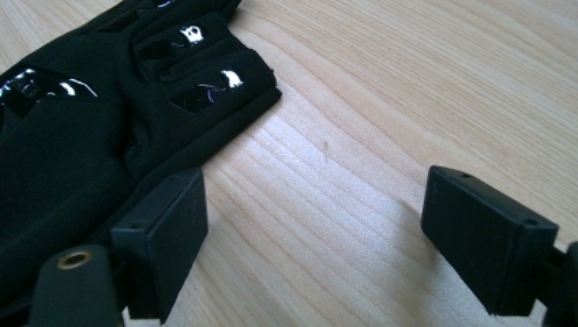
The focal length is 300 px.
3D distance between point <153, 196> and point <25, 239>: 50 mm.
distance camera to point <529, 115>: 129 mm.
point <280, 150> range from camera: 120 mm.
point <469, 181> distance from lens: 76 mm.
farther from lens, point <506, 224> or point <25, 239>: Point <25, 239>.
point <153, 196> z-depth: 71 mm.
